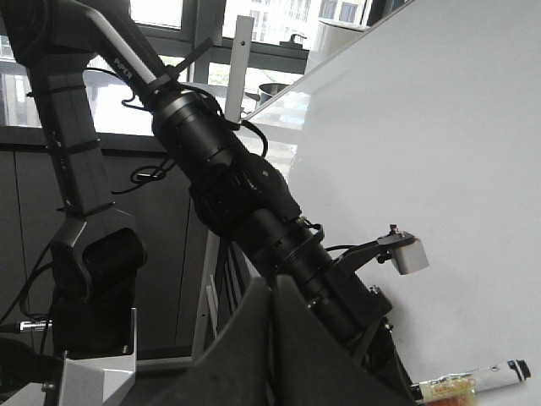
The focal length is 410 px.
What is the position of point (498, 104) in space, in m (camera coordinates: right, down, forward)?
(0.276, -0.110, 0.514)

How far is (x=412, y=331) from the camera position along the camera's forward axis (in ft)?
1.266

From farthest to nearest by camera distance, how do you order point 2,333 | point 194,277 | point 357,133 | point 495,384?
point 194,277
point 357,133
point 2,333
point 495,384

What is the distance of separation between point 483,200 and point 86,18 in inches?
16.17

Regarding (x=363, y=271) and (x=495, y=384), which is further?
(x=363, y=271)

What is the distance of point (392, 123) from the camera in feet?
2.005

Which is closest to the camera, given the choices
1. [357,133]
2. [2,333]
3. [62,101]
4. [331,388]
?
[331,388]

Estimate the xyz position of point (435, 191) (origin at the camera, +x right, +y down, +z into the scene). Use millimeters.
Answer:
(187, -3, 480)

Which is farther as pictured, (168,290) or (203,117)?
(168,290)

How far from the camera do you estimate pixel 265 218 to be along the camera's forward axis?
32.8 cm

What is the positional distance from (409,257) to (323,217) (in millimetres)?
239

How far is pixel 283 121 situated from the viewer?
0.816 m

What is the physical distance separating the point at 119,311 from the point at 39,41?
0.313 metres

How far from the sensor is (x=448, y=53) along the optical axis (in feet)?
2.114

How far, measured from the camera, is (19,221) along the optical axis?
94.7 centimetres

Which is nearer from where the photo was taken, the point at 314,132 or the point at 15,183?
the point at 314,132

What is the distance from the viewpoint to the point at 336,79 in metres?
0.805

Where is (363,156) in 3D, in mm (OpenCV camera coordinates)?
(131, -55, 600)

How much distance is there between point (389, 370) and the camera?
0.317 m

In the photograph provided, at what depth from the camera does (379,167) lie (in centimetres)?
56.4

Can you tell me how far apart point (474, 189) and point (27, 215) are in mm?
921

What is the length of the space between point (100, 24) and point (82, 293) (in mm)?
290

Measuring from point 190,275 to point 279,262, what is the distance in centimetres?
93.2
